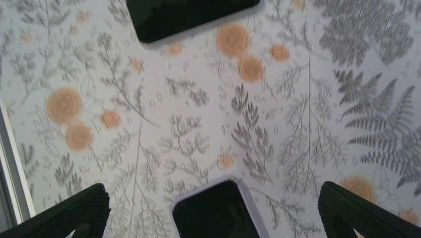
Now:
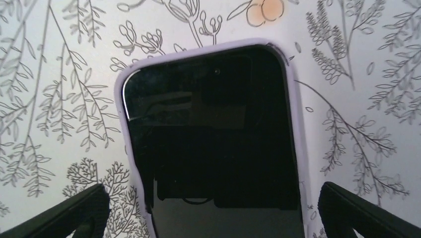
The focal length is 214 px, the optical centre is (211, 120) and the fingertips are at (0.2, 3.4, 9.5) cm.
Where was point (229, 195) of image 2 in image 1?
out of view
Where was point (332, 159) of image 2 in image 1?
[276, 221]
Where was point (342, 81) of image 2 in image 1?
[267, 183]
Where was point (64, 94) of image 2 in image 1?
[144, 218]
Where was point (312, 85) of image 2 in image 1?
[254, 187]
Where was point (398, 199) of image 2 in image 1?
[316, 234]
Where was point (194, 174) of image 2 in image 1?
out of view
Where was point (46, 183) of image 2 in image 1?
out of view
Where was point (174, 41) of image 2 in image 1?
[189, 183]
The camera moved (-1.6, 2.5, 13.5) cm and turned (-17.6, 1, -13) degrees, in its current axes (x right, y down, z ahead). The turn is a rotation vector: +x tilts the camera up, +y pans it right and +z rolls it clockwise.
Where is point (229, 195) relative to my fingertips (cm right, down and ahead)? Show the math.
In image 1: out of view, so can't triangulate
Depth by eye ≈ 10.7 cm
Right of the camera = (x - centre x) * depth / focal length = (229 - 211) * 10.7 / 214 = 0.9 cm
Down from the camera = (y - centre y) * depth / focal length = (195 - 120) * 10.7 / 214 = 3.8 cm
From the fingertips = (right, down, depth) - fingertips = (0.9, 3.8, 10.7) - (0.2, 3.4, 9.5) = (0.7, 0.4, 1.2) cm
Between the fingers? maybe
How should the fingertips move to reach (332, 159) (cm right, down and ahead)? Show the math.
In image 1: (276, 221)
Lens distortion: small
Without the rotation = (276, 221) rotated by (17.6, -1, 13) degrees = (251, 159)
Shift in x = 251 - 332 = -81 px
Pixels from centre = 251 - 211 = 40 px
Depth = (focal length * move right - pixels from centre * move ahead) / shift = (214 * (-1.6) - 40 * 13.5) / (-81) = (-342.4 - 540) / (-81) = -882.4 / (-81) = 10.9 cm
Right of the camera = (x - centre x) * depth / focal length = (332 - 211) * 10.9 / 214 = 6.2 cm
Down from the camera = (y - centre y) * depth / focal length = (159 - 120) * 10.9 / 214 = 2.0 cm
From the fingertips = (right, down, depth) - fingertips = (6.2, 2.0, 10.9) - (0.2, 3.4, 9.5) = (6.0, -1.4, 1.4) cm
Between the fingers? no
